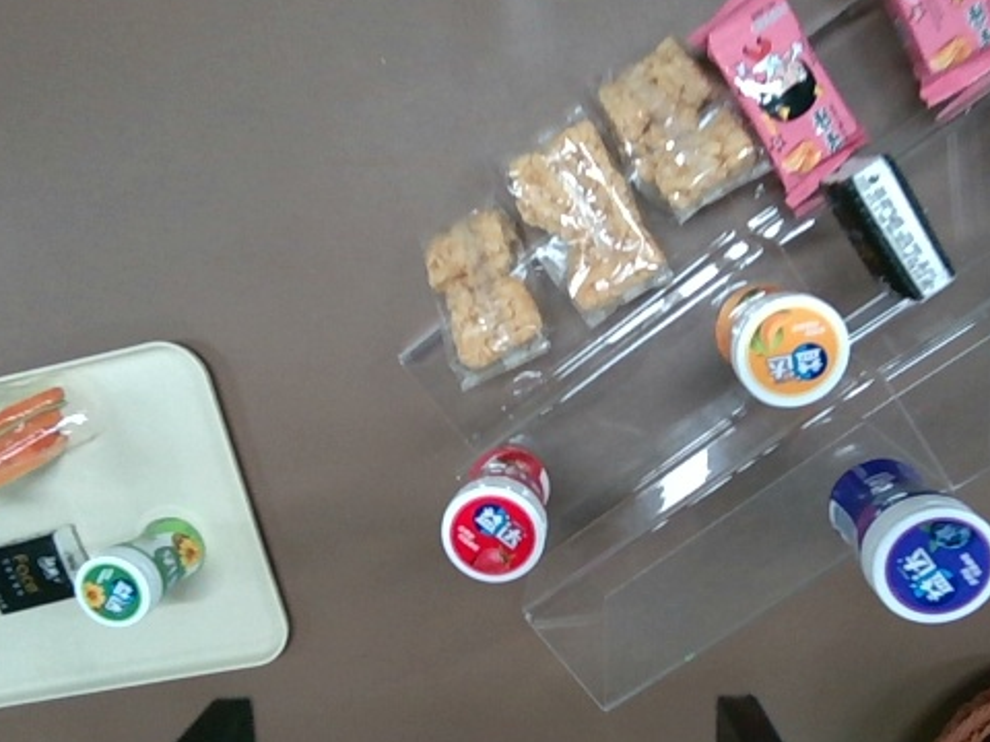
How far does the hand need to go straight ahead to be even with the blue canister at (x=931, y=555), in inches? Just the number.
7.3
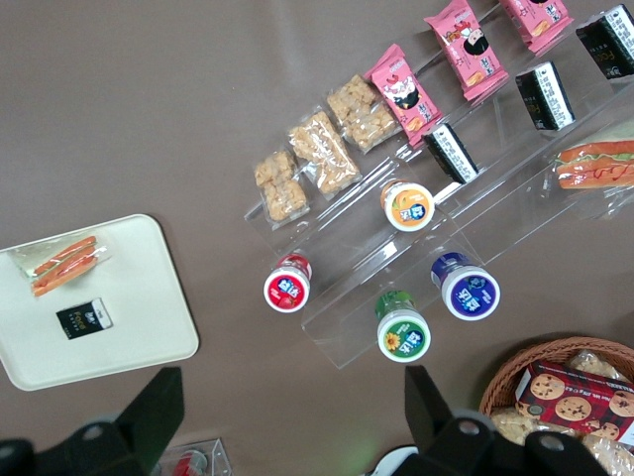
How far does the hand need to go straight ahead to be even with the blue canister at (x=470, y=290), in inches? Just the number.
9.1
